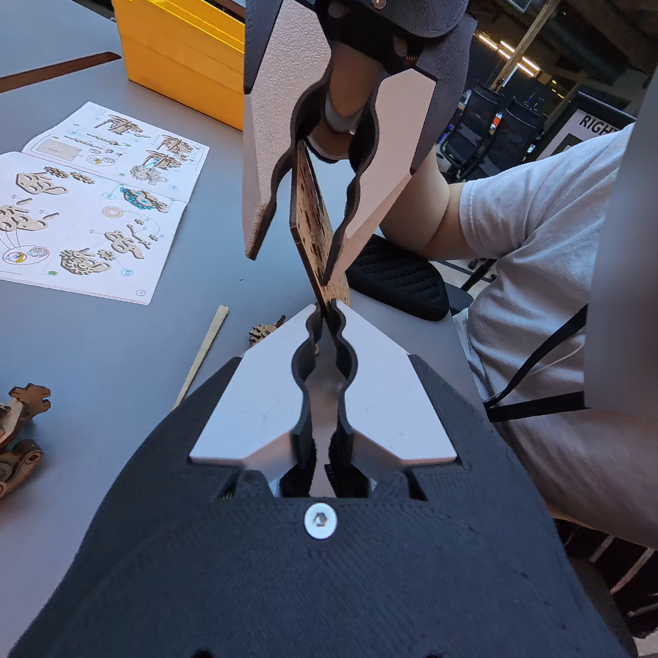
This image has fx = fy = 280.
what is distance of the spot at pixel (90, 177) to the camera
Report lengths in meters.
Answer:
The depth is 0.271 meters.
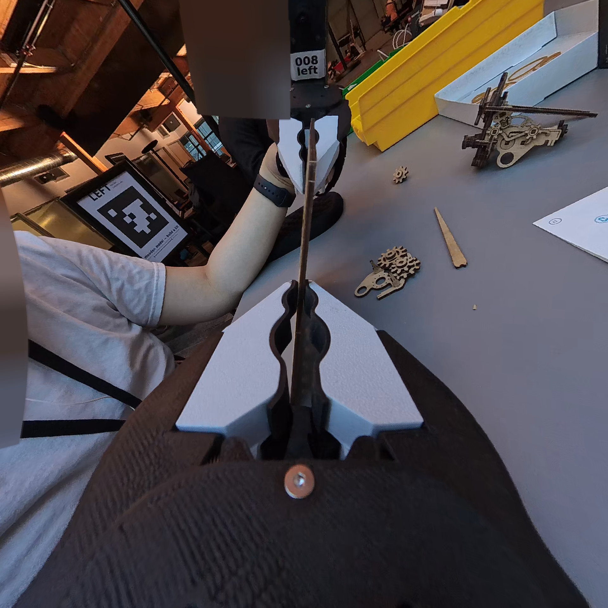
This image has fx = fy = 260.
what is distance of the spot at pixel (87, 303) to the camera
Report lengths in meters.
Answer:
The depth is 0.338 meters.
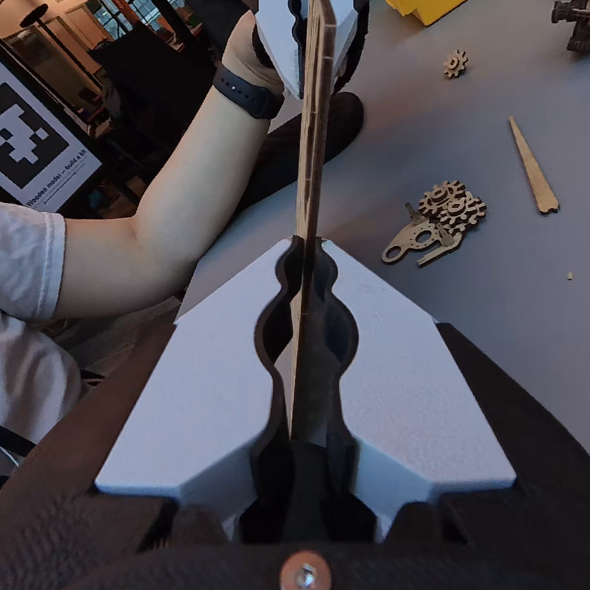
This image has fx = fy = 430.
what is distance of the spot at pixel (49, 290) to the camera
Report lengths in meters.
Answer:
The depth is 0.412 meters.
